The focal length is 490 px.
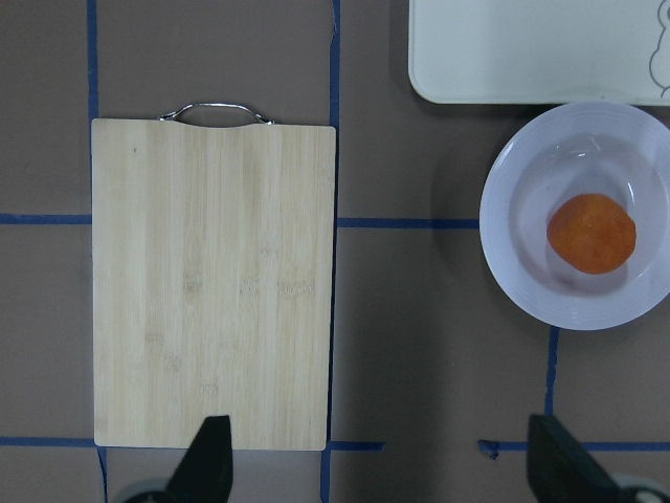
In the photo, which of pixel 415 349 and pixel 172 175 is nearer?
pixel 172 175

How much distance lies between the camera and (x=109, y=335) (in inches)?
19.54

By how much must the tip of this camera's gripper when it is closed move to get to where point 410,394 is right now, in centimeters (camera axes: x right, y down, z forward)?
(6.6, 9.4, 36.2)

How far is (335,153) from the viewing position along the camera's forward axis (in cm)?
49.6

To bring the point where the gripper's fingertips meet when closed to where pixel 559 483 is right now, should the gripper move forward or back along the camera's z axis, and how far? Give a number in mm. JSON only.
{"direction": "back", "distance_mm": 35}

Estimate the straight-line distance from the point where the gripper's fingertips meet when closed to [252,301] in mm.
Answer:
350

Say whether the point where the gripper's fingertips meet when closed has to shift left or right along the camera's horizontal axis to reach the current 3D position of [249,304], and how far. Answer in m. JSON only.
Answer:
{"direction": "left", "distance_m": 0.102}

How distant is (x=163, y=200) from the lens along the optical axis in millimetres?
483

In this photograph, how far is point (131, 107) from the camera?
48.7cm

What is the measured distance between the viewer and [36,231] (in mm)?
497

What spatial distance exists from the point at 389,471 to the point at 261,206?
316 mm

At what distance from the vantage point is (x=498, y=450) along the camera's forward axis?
0.530 meters

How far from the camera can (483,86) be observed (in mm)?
491

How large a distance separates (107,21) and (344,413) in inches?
18.41

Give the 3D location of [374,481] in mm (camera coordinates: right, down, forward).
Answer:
(40, 249, 530)

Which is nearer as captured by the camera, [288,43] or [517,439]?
[288,43]

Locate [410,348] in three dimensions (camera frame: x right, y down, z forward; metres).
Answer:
(0.078, 0.101, 0.518)

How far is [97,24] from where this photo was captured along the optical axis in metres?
0.479

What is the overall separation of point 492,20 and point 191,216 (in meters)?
0.359

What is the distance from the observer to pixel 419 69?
48.6 centimetres

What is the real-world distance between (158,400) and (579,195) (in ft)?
1.596

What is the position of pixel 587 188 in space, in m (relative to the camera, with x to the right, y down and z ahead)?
(0.259, -0.068, 0.503)

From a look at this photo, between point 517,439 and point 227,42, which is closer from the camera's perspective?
point 227,42

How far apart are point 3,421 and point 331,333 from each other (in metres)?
0.363

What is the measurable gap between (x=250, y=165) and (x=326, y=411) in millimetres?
266
